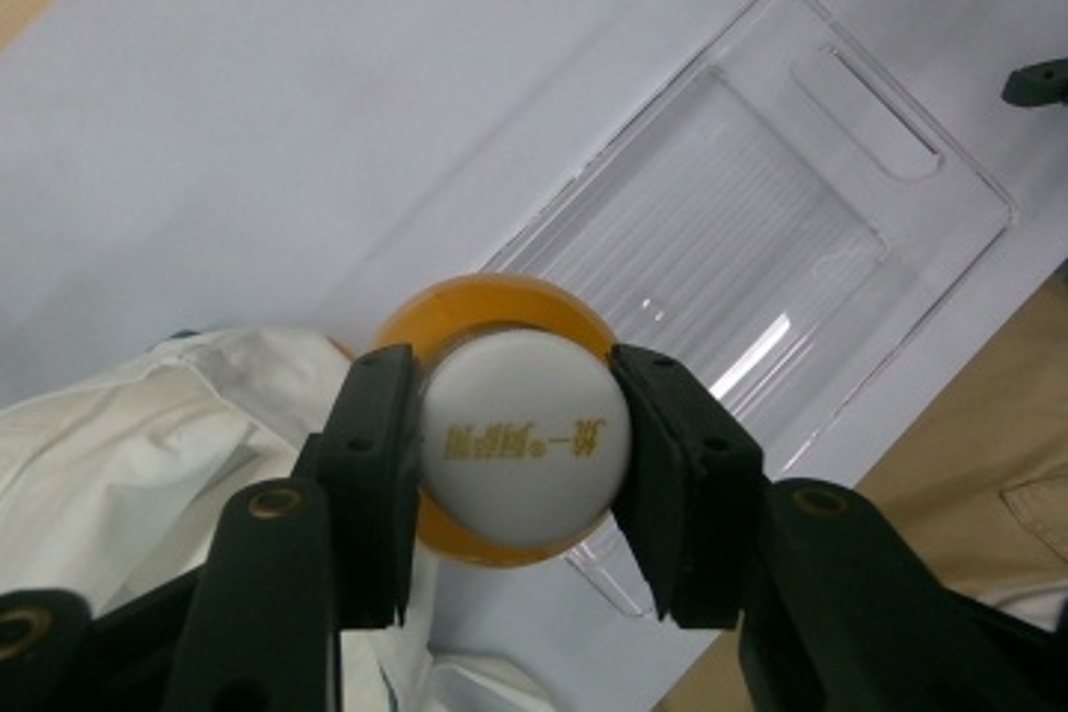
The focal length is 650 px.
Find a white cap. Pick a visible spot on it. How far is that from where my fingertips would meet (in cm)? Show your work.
Where the fingertips would meet: at (506, 399), depth ≈ 11.4 cm
White cap: at (526, 416), depth ≈ 9.1 cm
Forward = object depth − fingertip depth = 9.1 − 11.4 = -2.3 cm
Right of the fingertips ≈ 0.1 cm
Down from the fingertips ≈ 0.1 cm
Distance = √(forward² + right² + down²) = √((-2.3)² + 0.1² + 0.1²) = 2.3 cm
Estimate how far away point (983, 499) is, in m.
0.422
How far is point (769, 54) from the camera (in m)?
0.363
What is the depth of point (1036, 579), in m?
0.401
